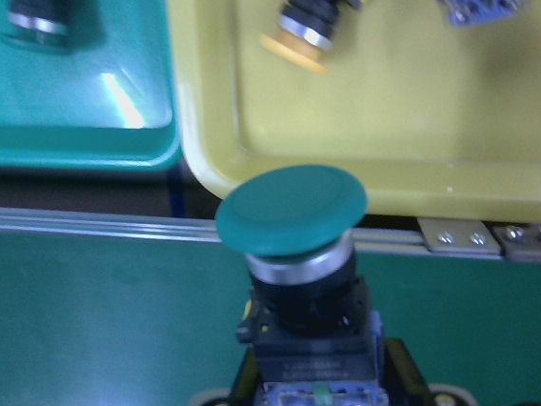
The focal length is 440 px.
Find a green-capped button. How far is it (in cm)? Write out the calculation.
Location: (291, 211)
Edge pixels: (217, 227), (365, 194)
Apparent span = sqrt((365 - 217)^2 + (227 - 194)^2) = 152 px
True span ≈ 3.8 cm
Depth = focal length * true span / apparent span = 440 * 3.8 / 152 = 11.0 cm
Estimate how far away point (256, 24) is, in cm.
24.5
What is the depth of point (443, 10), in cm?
23.0
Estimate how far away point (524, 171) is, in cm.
25.0
